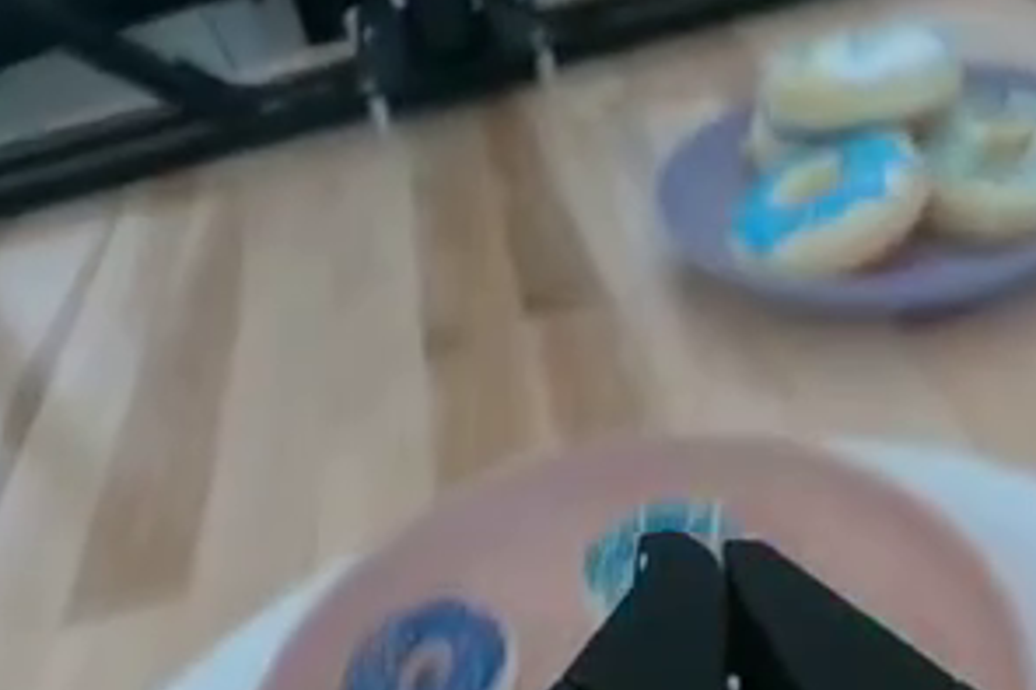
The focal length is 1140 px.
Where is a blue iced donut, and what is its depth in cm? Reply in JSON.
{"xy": [432, 663], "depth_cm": 30.3}
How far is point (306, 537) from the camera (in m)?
0.390
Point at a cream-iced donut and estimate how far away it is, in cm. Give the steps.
Pixel: (880, 75)
Edge pixels: (762, 91), (959, 67)
Apparent size = √((959 - 762)² + (91 - 67)²) = 198 px
True size ≈ 7.6 cm
Depth = focal length · true size / apparent size = 1140 · 7.6 / 198 = 43.8 cm
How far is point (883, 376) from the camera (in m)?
0.398
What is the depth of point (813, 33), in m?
0.674
